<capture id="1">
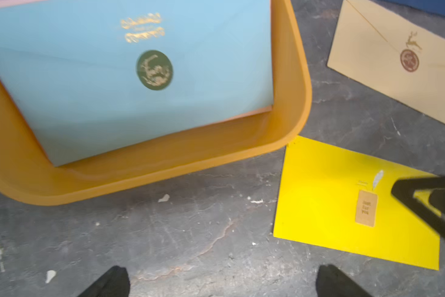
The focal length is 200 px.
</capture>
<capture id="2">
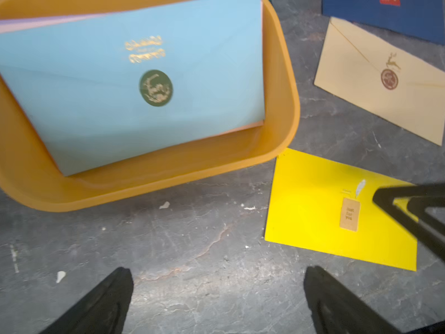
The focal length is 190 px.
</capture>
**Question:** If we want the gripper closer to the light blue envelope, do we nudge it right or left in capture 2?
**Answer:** left

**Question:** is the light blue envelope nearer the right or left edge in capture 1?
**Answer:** left

